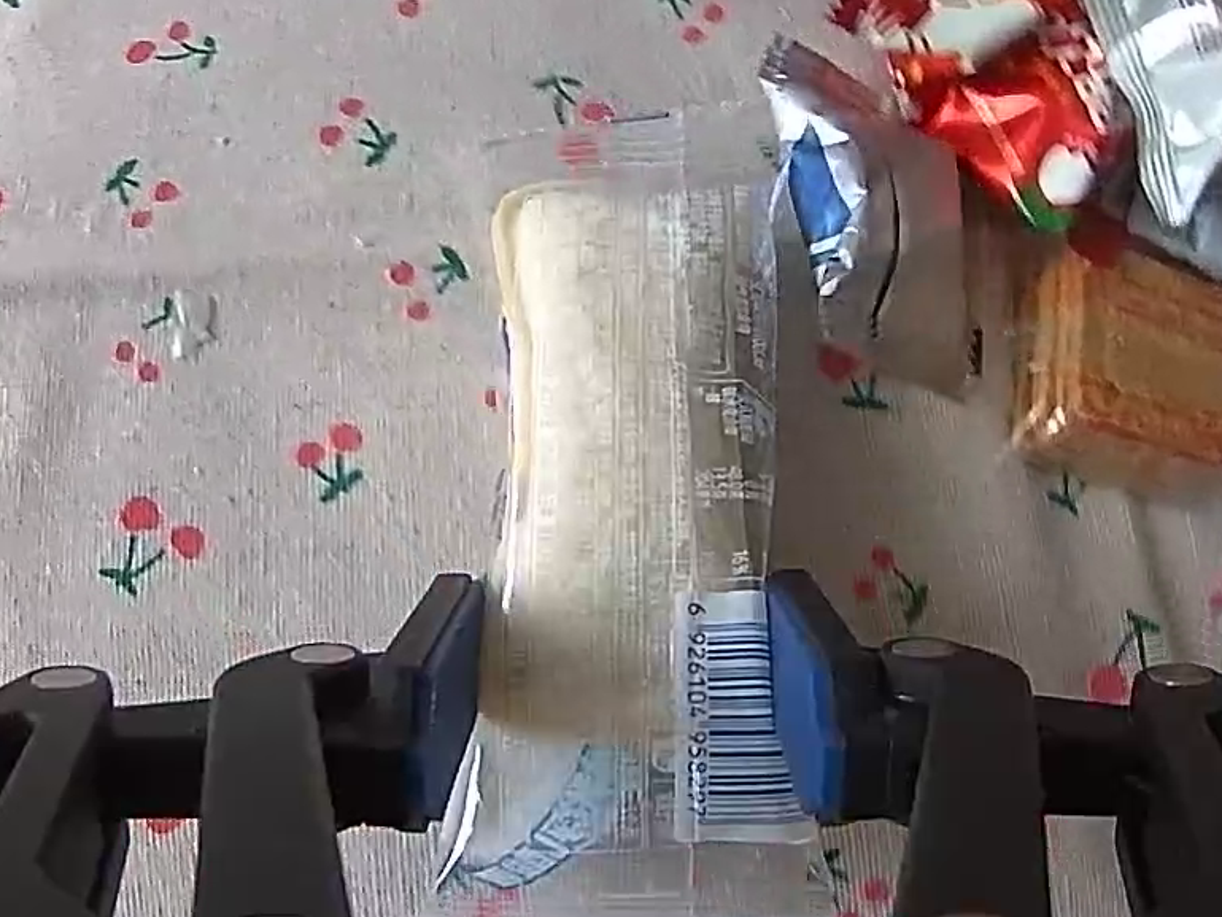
> Which half of the picture would contain the silver packet at 871,197, left or right, after a flip that keeps the top and bottom edges where they are?
A. right B. left
B.
> In standard image coordinates, is the x value of the silver packet at 871,197 less than half the image width?
A. yes B. no
B.
